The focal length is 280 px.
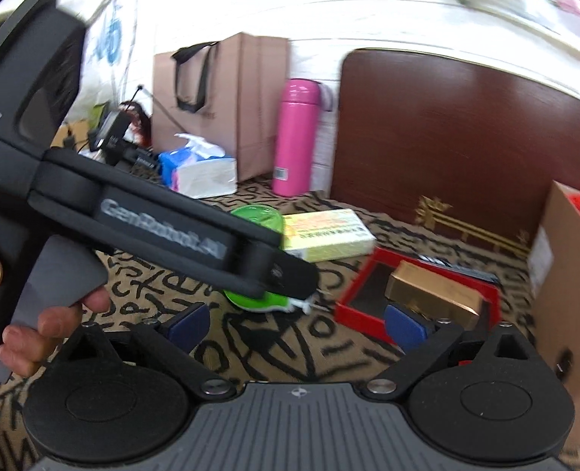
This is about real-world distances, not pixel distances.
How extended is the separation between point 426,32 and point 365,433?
1.486 feet

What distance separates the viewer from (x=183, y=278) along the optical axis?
0.26m

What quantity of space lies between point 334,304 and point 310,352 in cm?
5.7

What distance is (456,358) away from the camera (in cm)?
7.2

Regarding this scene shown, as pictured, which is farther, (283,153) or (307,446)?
(283,153)

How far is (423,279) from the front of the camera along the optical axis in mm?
222

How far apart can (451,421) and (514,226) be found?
38.3 cm

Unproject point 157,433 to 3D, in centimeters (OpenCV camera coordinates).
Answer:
(-2.5, 3.6, 3.8)

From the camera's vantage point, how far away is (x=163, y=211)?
74 millimetres

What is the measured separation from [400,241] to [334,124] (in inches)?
9.07

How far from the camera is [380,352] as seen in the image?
0.617ft

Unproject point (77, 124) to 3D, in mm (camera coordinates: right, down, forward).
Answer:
(-782, -407, 757)

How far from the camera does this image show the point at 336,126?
436 mm

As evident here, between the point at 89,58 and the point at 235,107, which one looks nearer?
the point at 235,107

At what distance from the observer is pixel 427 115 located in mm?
334

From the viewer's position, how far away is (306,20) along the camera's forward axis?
15.44 inches

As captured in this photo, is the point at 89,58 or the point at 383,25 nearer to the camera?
the point at 383,25

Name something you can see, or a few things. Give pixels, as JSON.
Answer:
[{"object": "repeller", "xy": [259, 219]}]
